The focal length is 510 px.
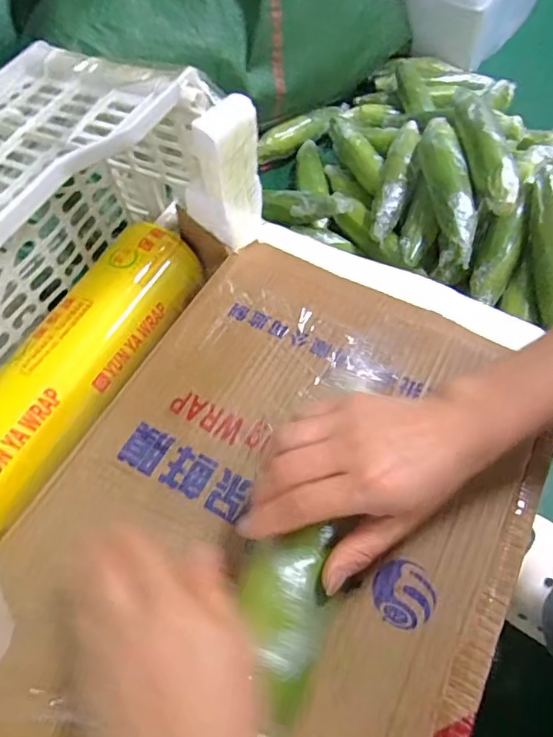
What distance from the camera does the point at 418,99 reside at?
96.3 centimetres

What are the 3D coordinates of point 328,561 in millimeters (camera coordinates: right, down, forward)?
(29, 108, 286)

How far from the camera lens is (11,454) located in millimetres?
414

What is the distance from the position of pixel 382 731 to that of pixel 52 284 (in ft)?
1.524

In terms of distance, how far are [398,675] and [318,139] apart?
948mm

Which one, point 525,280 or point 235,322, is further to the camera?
point 525,280

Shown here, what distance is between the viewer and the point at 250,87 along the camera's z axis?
88.9cm

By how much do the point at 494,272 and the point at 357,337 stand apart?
35.1cm

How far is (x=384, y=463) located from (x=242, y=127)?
29.5 centimetres

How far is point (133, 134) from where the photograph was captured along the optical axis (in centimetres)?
37.0

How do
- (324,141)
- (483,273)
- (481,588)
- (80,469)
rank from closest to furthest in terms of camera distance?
(481,588) < (80,469) < (483,273) < (324,141)

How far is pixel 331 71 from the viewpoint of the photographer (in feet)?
3.262

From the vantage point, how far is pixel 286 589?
0.287 m

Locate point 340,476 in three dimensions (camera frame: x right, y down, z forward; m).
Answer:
(0.035, 0.058, 0.278)

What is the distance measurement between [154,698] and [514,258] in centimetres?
65.0

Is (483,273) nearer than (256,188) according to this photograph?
No

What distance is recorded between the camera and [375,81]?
108.1 centimetres

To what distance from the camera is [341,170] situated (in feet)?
2.957

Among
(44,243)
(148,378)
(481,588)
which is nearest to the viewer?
(481,588)

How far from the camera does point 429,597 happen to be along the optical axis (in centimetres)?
33.3

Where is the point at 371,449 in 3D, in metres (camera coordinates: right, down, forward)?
(0.053, 0.045, 0.283)

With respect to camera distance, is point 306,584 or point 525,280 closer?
point 306,584

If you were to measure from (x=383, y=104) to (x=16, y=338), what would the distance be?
0.864 meters
